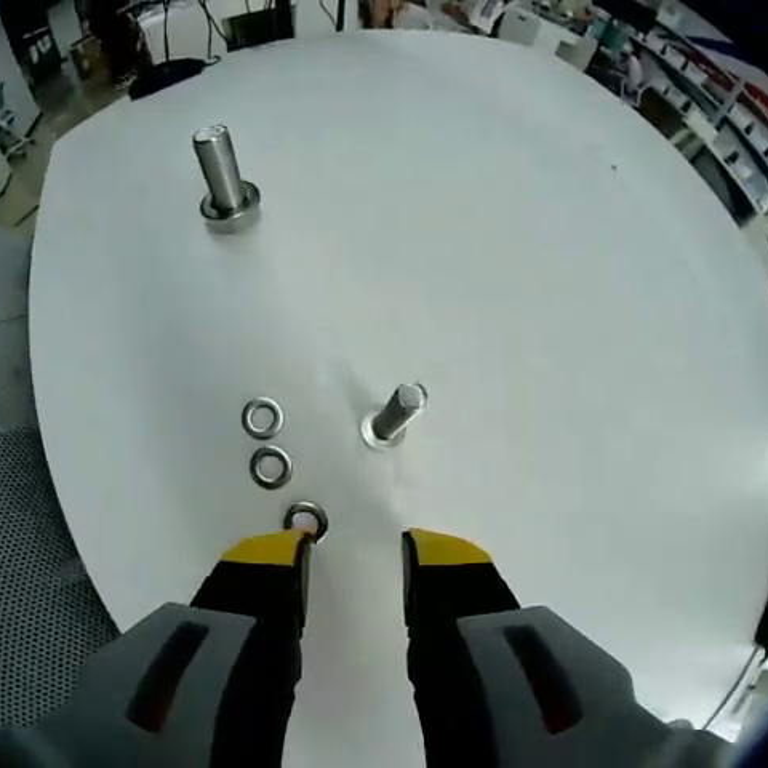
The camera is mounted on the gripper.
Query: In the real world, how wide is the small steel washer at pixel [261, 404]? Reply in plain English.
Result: The true width of the small steel washer at pixel [261, 404] is 2.0 centimetres.
